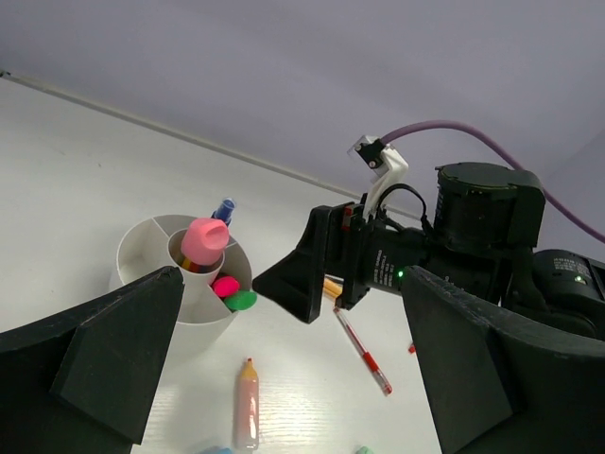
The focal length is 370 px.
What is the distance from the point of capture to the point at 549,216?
92.0 cm

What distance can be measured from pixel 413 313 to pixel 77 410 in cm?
10.8

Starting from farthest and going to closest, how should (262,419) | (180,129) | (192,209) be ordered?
(180,129) > (192,209) > (262,419)

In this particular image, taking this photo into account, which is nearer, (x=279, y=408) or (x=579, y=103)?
(x=279, y=408)

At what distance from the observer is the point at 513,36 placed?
0.679 metres

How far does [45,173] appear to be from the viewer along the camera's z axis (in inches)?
19.47

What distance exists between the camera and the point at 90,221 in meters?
0.480

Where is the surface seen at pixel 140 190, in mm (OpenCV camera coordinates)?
(-250, -63, 559)

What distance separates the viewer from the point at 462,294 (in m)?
0.108

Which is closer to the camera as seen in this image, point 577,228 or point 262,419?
point 262,419

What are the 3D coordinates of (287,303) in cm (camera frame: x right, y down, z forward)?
(-1.5, 6.3, 33.1)

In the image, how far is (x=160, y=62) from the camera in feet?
2.079

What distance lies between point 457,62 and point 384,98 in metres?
0.148

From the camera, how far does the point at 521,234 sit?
254 millimetres

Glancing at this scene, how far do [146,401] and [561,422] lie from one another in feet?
0.371

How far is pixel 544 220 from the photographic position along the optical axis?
0.930 meters

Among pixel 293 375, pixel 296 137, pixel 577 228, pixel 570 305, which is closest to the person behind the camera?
pixel 570 305

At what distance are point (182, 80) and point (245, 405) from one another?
0.550 meters

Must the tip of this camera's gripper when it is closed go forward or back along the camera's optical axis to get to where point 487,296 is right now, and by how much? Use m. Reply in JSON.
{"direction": "forward", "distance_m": 0.122}

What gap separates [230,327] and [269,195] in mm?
304

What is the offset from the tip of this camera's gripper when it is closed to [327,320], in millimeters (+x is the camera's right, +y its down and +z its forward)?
(40, 119, 423)

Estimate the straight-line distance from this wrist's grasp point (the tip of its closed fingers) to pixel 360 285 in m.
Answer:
0.189

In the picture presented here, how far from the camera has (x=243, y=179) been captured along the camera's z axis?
2.315 feet

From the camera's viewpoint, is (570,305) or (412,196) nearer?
(570,305)

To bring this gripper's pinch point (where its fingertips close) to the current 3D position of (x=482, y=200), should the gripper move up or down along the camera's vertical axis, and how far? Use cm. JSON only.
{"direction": "up", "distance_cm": 3.8}

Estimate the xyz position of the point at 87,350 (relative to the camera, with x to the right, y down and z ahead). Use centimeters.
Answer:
(-5.2, 2.8, 8.8)
